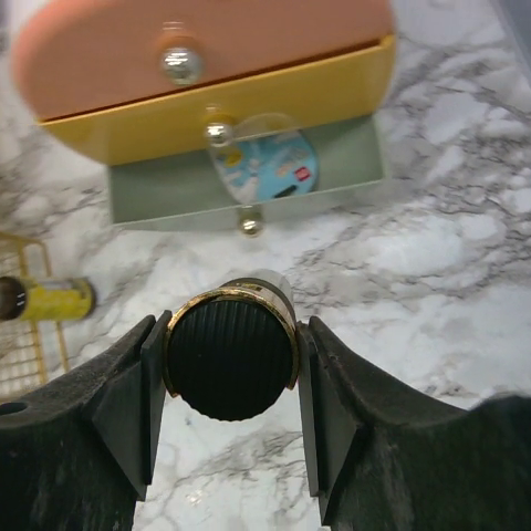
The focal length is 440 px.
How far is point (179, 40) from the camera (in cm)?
20.9
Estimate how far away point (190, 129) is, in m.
0.298
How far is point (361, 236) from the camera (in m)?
0.398
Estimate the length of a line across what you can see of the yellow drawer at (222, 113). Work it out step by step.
True span ≈ 21.8 cm
Opposite edges: (76, 150), (390, 72)
Span in the image = √((390 - 76)² + (150 - 72)²) = 324 px
